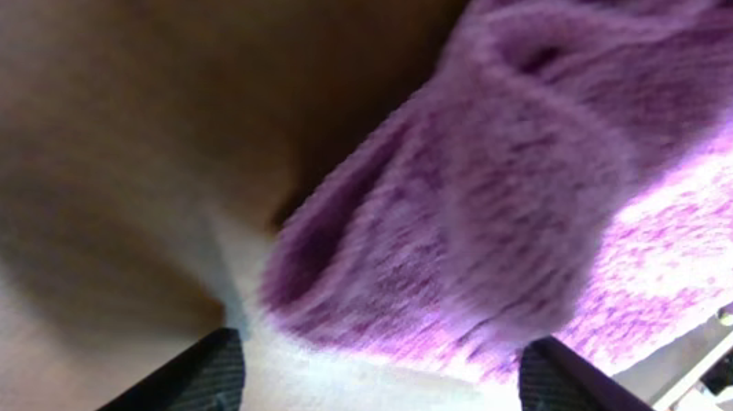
The purple cloth seen at (571, 200) lies to the gripper's right.
